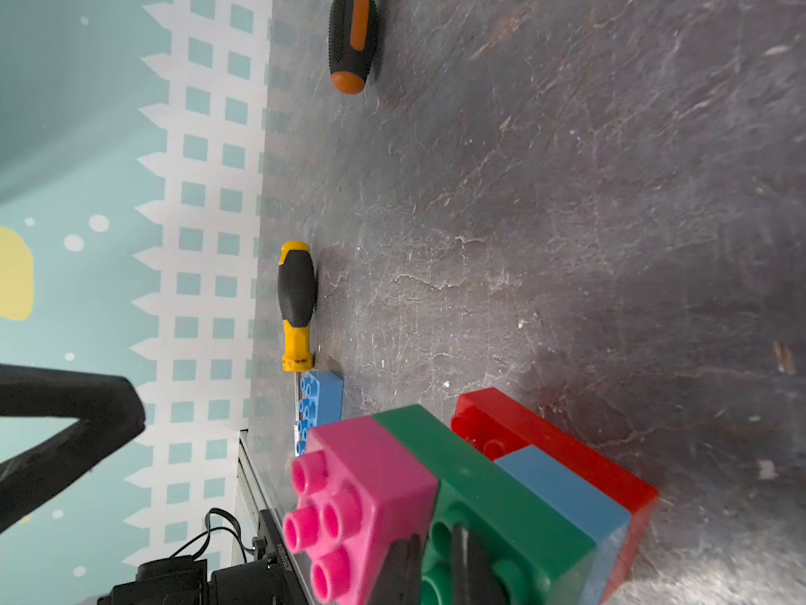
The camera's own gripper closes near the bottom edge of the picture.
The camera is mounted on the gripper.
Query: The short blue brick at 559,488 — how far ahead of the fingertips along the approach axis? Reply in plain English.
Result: 17mm from the fingertips.
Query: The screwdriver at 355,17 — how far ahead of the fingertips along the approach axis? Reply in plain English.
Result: 273mm from the fingertips.
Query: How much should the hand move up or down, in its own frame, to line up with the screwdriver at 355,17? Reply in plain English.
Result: Move 127mm up.
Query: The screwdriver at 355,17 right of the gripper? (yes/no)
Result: No
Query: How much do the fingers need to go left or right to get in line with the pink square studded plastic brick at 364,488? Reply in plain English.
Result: Should be 14mm left.
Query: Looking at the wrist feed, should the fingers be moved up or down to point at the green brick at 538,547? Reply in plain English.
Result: Up.
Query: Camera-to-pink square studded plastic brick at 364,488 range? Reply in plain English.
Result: About 90mm from the camera.
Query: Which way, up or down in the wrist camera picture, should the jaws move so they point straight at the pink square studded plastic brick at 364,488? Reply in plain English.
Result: Up, as the camera sees it.
